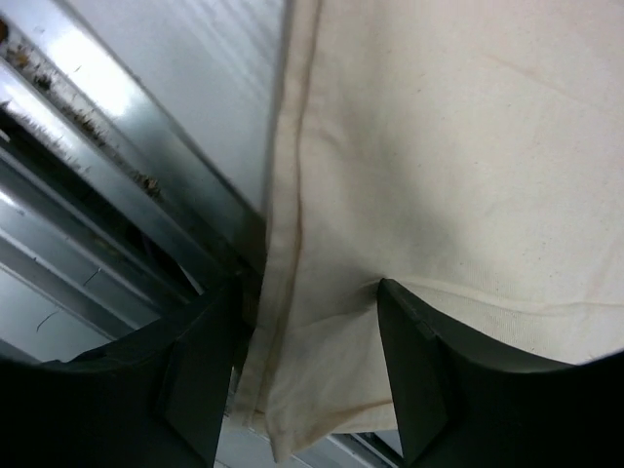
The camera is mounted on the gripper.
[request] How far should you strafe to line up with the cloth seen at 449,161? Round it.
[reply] right 0.05 metres
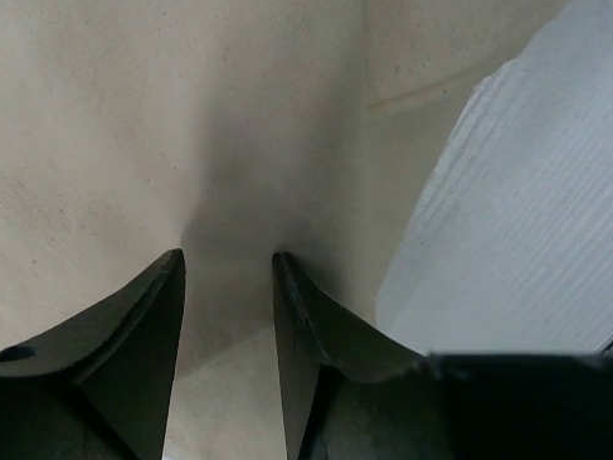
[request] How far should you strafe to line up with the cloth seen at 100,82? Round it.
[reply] left 0.04 metres
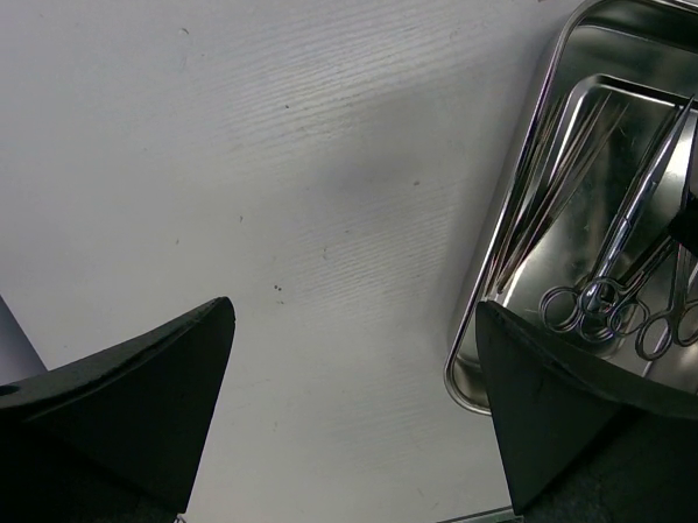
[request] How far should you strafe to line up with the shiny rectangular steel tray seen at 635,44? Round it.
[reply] right 0.15 metres
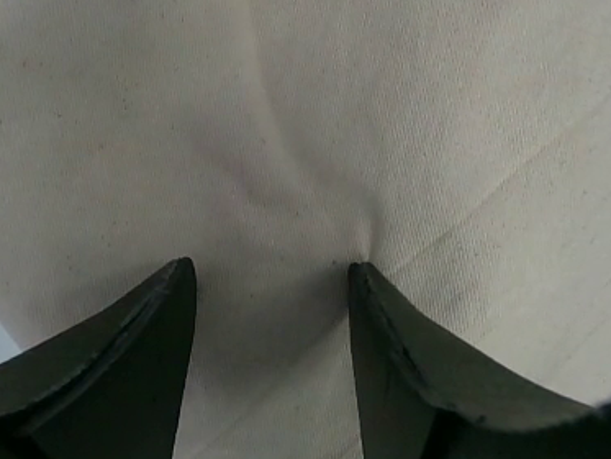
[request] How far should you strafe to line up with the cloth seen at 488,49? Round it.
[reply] right 0.05 metres
